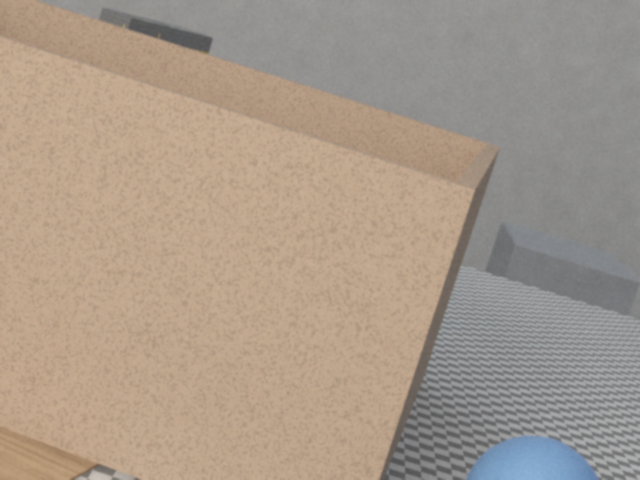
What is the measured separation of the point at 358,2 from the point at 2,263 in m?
3.872

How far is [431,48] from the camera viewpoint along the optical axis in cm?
439.2

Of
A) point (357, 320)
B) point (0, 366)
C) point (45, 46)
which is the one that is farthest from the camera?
point (45, 46)

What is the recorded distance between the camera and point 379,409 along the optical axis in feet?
1.589

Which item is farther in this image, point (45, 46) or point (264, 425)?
point (45, 46)

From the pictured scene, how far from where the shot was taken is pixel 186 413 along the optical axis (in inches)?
19.74

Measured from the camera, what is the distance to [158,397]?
503mm

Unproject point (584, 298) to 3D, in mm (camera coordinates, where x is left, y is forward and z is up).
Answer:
(-492, 2113, -109)

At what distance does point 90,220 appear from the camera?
497 millimetres

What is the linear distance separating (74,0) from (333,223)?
370.2 centimetres

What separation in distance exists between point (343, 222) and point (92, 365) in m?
0.132

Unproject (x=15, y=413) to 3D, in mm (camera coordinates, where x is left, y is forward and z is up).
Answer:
(139, 517, -79)

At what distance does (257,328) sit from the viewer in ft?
1.606

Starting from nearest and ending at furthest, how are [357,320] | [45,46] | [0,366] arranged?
[357,320], [0,366], [45,46]

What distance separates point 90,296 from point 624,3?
172.60 inches

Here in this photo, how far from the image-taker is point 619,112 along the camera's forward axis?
4.694m

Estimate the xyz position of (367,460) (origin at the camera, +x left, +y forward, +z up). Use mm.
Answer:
(-20, 488, -95)

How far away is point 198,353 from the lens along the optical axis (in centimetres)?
49.6

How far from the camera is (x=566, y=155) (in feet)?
15.355

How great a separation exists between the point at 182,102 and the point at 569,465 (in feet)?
0.769

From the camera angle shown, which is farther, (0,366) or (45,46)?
(45,46)

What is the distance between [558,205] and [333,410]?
436.4 cm
